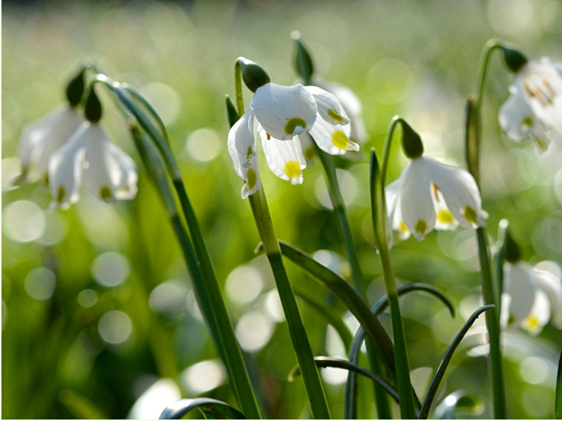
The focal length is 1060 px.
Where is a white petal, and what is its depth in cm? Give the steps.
Pixel: (245, 153)
Edges: (242, 115), (249, 194)
Size in pixels = √((249 - 242)² + (194 - 115)²) = 79 px
Real size ≈ 1.6 cm
Distance = focal length × real size / size in pixels = 1060 × 1.6 / 79 = 21.5 cm
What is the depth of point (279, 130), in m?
0.21
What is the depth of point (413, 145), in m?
0.25
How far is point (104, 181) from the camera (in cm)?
28.0
